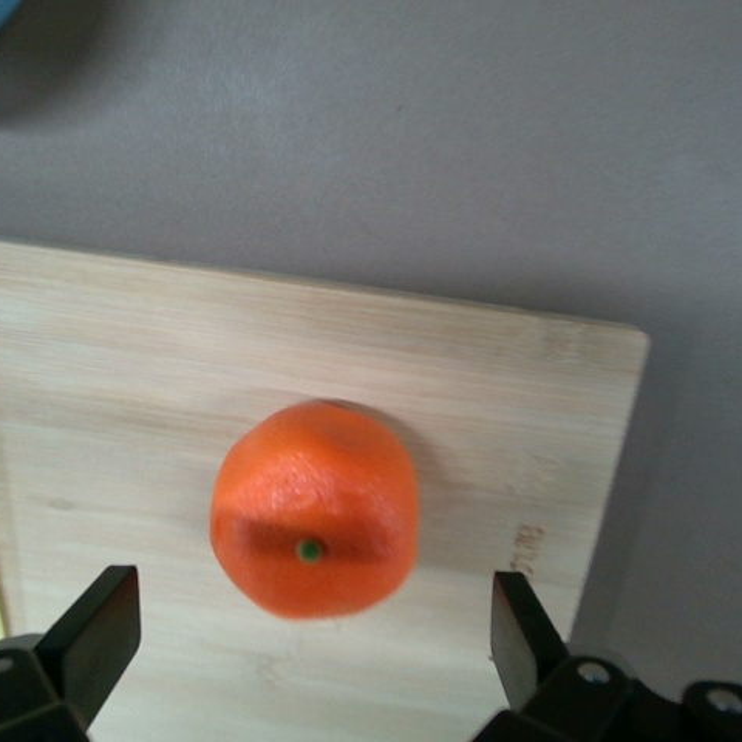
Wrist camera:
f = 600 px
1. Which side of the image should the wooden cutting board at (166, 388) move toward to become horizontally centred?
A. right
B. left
A
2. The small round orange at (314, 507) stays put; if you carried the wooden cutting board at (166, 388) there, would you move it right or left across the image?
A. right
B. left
A
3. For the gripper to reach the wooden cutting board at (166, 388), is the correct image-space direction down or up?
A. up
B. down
A
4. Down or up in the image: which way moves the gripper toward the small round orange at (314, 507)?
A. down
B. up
B
